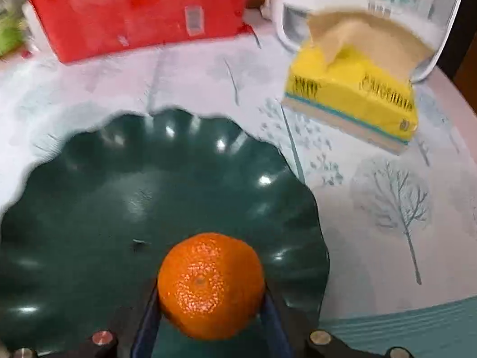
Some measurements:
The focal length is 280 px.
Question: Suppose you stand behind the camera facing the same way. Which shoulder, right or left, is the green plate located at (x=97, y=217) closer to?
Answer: left

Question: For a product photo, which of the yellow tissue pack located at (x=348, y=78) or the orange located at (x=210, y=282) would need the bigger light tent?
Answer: the yellow tissue pack

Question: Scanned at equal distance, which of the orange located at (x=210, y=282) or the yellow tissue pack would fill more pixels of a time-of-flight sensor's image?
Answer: the yellow tissue pack

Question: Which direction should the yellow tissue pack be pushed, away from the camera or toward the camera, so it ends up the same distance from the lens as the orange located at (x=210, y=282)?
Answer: toward the camera

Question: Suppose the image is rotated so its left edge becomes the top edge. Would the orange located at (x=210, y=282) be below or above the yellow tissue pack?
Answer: above

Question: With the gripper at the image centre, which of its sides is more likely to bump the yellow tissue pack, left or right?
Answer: right

